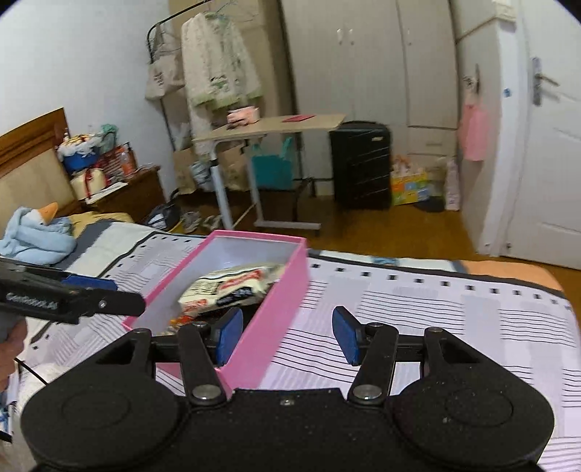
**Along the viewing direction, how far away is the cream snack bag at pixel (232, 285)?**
39 cm

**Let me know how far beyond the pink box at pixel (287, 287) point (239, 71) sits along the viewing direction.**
103 cm

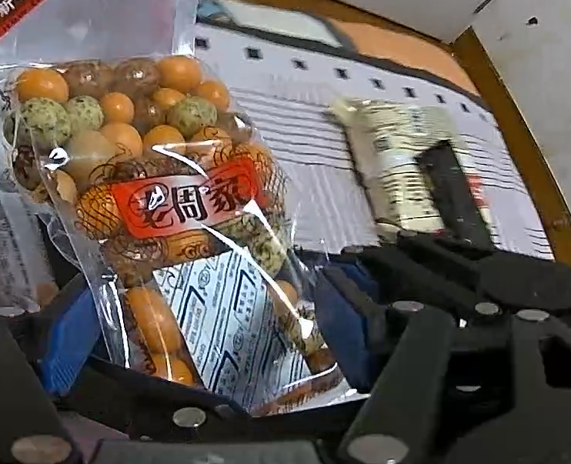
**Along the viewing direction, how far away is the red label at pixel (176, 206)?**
17 cm

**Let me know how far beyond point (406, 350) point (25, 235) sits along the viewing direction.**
18 cm

